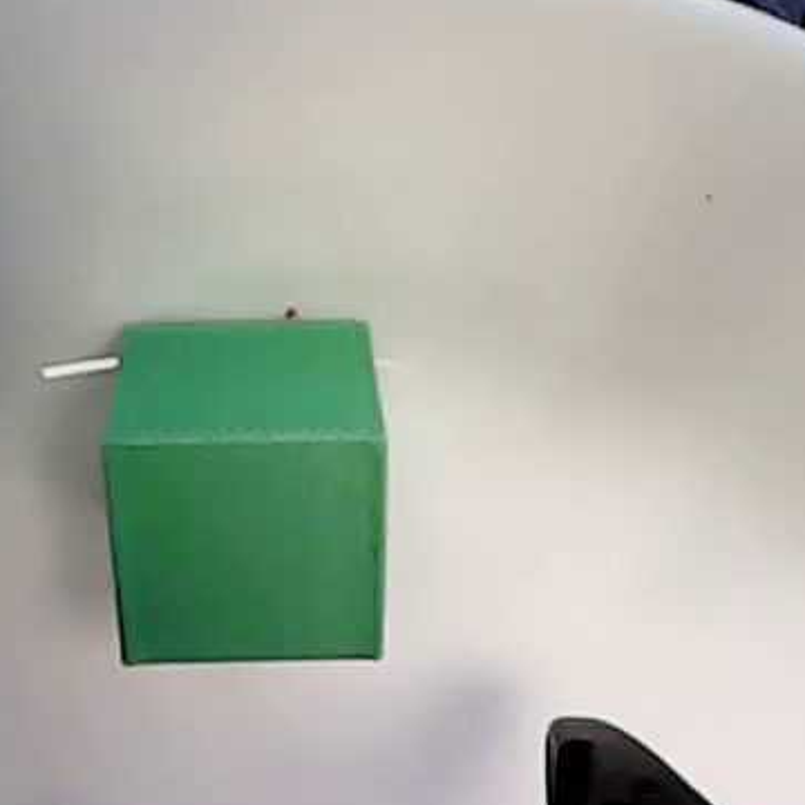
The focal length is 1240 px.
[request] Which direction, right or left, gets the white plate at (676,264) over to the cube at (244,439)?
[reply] left
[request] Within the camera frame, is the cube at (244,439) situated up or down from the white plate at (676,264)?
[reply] down
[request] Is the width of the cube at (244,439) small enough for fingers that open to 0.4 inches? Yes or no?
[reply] no
